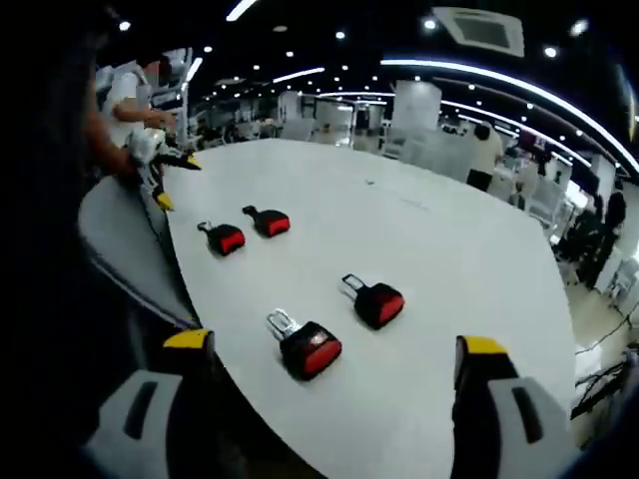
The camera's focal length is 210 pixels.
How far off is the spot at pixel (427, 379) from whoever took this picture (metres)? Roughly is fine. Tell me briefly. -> The range from the camera to the spot at pixel (427, 379) is 0.17 m.
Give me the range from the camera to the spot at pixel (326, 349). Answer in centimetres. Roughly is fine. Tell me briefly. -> Measured from the camera, the spot at pixel (326, 349) is 19 cm away.
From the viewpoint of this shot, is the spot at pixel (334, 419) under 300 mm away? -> yep
